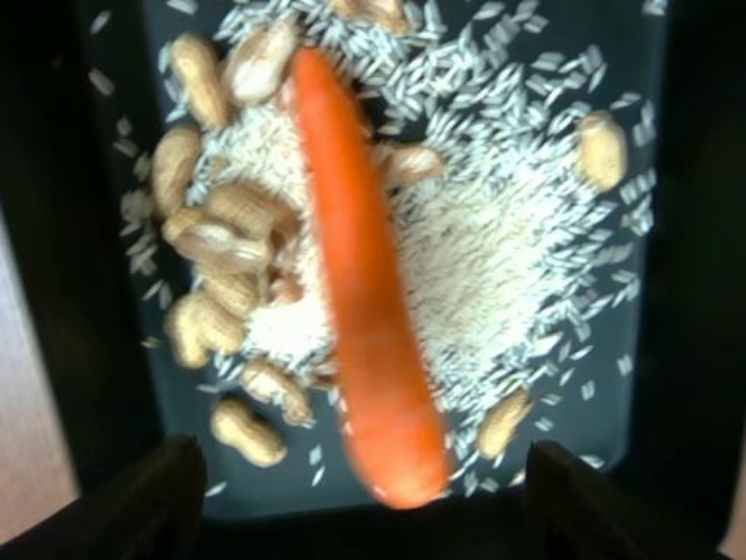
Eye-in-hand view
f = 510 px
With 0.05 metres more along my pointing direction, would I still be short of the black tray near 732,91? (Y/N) Y
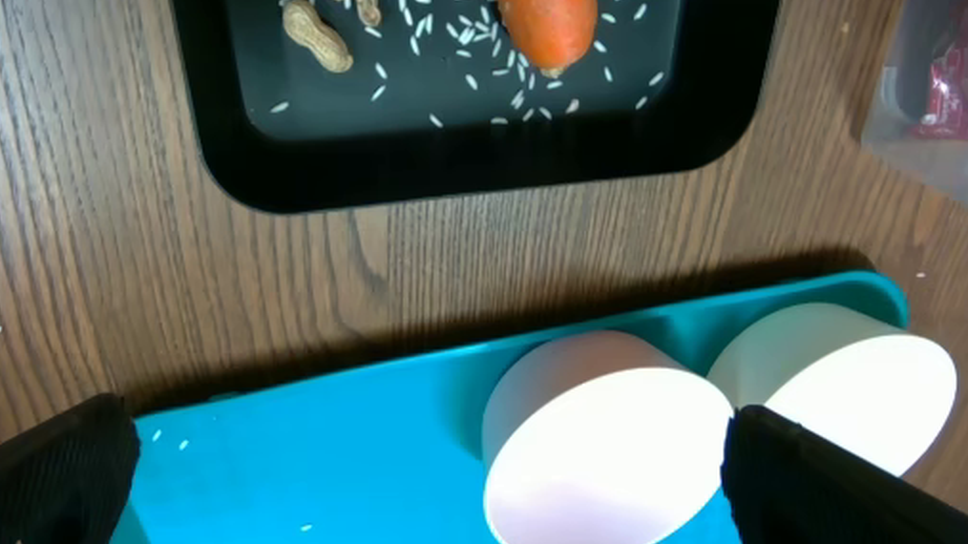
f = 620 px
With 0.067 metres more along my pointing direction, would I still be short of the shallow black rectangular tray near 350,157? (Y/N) Y
